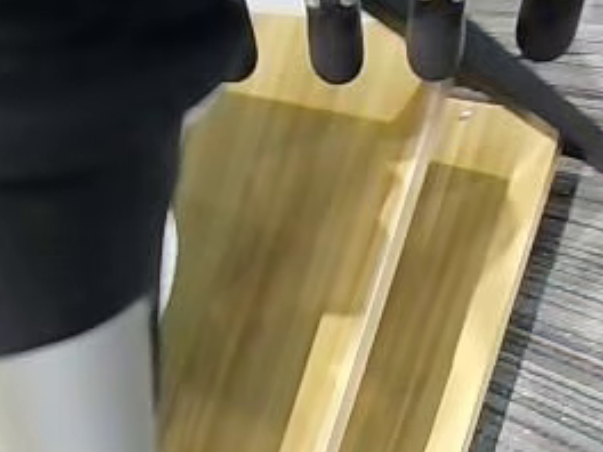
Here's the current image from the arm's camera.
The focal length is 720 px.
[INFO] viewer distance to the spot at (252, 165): 471 mm
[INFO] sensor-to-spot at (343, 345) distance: 420 mm
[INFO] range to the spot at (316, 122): 446 mm
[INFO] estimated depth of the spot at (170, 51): 52 mm
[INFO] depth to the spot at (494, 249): 580 mm
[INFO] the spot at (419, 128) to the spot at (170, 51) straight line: 371 mm
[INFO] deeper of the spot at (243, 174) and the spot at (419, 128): The spot at (243, 174)
